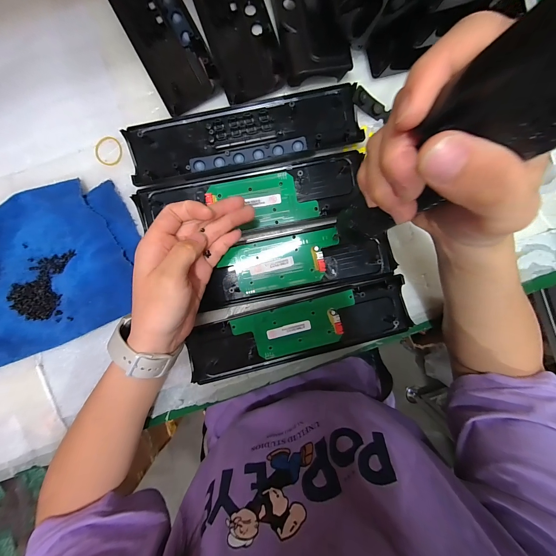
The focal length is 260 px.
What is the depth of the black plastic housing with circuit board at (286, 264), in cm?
29.1
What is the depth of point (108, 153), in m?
0.289
